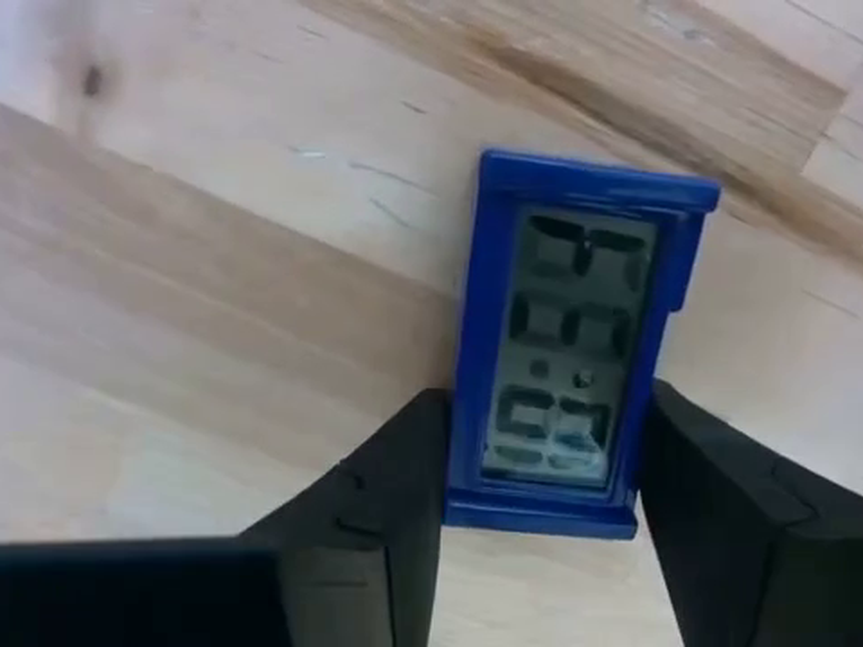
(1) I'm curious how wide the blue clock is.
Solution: The true width of the blue clock is 0.031 m.
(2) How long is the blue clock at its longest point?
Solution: Taking its longest dimension, the blue clock measures about 0.061 m.
